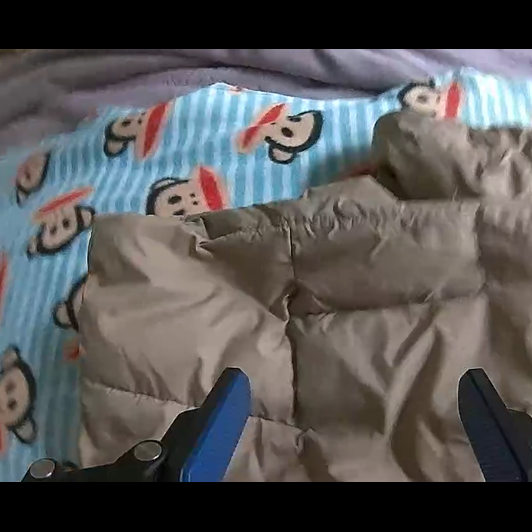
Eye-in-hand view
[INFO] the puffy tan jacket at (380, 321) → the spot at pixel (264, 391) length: 7.1 centimeters
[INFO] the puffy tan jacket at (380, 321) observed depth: 19.2 centimeters
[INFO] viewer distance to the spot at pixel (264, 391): 19.1 centimeters
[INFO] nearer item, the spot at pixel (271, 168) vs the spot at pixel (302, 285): The spot at pixel (302, 285)
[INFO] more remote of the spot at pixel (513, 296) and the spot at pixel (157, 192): The spot at pixel (157, 192)
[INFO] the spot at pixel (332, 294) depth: 20.1 centimeters
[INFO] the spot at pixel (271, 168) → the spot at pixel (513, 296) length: 21.4 centimeters
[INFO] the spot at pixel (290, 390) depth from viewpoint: 19.2 centimeters
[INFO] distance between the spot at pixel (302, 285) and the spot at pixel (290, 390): 5.6 centimeters
